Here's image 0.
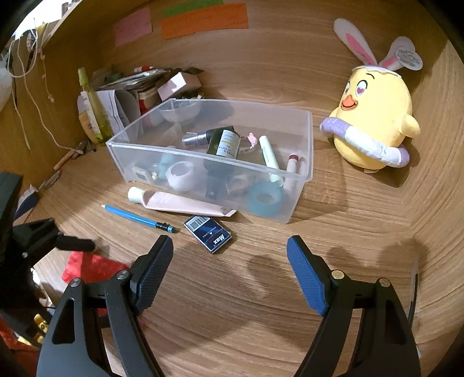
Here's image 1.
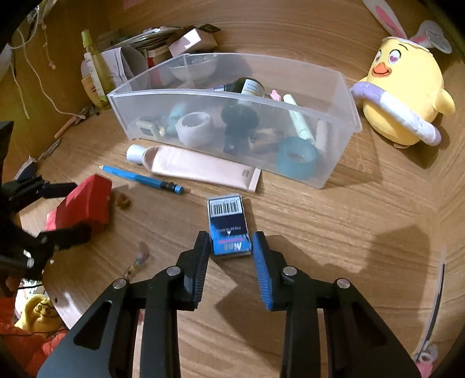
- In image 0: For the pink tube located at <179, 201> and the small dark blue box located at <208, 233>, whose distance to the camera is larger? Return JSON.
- {"result": "pink tube"}
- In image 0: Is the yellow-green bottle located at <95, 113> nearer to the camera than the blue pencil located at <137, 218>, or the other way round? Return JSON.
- {"result": "blue pencil"}
